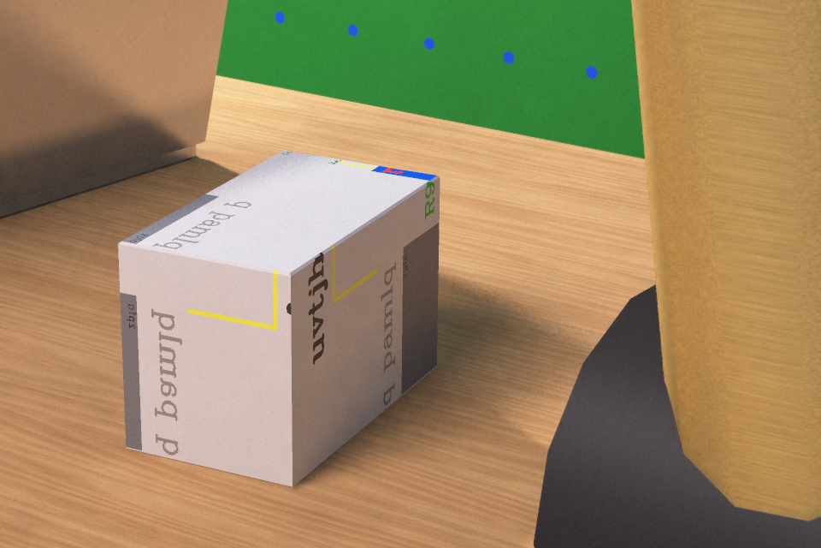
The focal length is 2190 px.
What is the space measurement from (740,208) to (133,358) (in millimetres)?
385

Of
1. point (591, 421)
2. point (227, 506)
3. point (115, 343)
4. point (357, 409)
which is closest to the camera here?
point (591, 421)

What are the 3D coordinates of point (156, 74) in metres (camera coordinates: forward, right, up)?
(0.989, -0.115, 0.090)

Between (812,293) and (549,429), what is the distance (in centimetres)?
38.8

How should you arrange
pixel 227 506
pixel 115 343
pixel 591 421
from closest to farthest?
1. pixel 591 421
2. pixel 227 506
3. pixel 115 343

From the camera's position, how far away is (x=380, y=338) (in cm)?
76.0

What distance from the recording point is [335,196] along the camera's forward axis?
0.760 m

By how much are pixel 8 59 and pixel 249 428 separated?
268mm

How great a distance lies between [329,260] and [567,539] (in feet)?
0.951

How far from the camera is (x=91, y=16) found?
940mm

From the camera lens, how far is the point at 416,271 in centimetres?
77.9

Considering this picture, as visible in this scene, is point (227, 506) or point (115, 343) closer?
point (227, 506)

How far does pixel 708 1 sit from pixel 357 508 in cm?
37.4

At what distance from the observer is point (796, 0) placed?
0.349m

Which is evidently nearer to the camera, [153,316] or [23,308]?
[153,316]

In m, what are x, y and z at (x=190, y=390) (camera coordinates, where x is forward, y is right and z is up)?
(0.722, -0.073, -0.039)

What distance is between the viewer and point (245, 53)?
134.8cm

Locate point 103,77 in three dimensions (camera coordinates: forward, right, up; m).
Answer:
(0.964, -0.135, 0.086)

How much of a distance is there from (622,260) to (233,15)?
494mm

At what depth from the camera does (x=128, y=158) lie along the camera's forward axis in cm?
100.3

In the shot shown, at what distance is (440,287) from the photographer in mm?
888

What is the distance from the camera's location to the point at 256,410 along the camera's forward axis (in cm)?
71.3

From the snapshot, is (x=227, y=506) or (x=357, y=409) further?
(x=357, y=409)
